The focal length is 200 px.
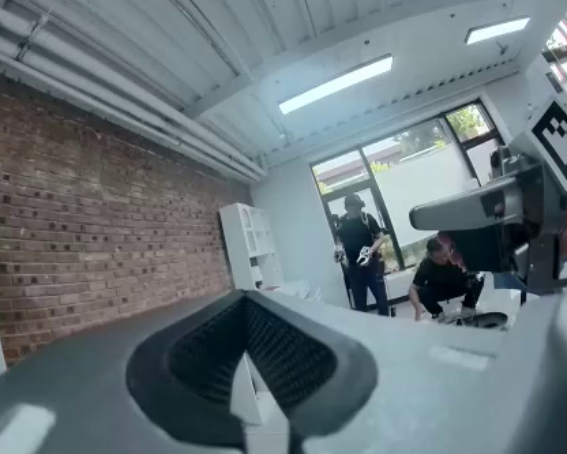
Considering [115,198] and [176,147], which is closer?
[115,198]

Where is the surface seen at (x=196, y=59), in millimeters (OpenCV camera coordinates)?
(-648, -1339, 1209)

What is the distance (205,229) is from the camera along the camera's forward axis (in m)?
2.052

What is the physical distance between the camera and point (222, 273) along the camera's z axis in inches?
85.45

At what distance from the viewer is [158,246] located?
1426 millimetres

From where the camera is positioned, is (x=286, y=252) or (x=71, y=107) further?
(x=286, y=252)

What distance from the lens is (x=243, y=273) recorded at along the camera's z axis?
2192 mm

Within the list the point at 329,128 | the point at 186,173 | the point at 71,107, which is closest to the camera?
the point at 71,107

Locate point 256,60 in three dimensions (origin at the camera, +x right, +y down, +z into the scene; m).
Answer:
(-0.175, -1.434, 1.424)

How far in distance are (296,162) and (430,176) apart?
2232 mm

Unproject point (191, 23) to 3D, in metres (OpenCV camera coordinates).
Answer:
(-0.576, -1.396, 0.903)

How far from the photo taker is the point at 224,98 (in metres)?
1.563

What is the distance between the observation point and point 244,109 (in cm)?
203.5

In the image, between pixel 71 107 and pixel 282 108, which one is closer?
pixel 71 107

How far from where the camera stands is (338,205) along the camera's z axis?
3409mm

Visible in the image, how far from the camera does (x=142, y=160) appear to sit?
55.08 inches

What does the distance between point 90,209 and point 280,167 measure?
2.838 meters

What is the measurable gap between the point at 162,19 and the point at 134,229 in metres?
1.515

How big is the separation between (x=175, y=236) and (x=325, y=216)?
2216 millimetres

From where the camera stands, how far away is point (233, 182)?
9.712 ft

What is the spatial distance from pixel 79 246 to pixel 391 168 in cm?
392.9

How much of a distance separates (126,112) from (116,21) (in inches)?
26.44

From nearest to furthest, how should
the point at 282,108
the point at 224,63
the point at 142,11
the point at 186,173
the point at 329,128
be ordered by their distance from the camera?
the point at 142,11 < the point at 224,63 < the point at 282,108 < the point at 186,173 < the point at 329,128
